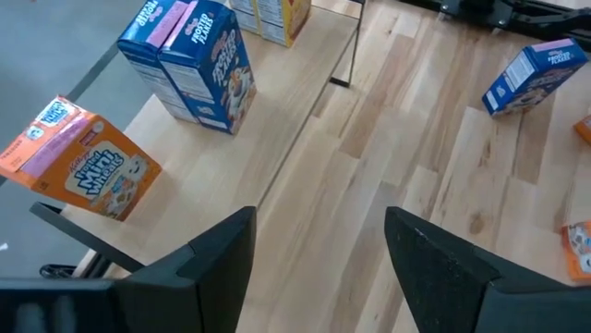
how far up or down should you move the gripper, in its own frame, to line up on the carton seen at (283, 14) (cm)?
Go 10.7 cm up.
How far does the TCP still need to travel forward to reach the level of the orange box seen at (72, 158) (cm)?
Approximately 12.1 cm.
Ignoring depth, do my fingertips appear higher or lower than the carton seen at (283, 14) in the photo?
The fingertips are lower in the photo.
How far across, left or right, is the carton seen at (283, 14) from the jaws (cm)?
Close to 2.7 cm left.
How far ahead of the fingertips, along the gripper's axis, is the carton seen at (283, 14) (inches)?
Something like 11.7 in.
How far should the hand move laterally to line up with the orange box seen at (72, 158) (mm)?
From here, 185 mm left.
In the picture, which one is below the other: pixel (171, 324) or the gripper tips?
In the picture, pixel (171, 324) is below the gripper tips.
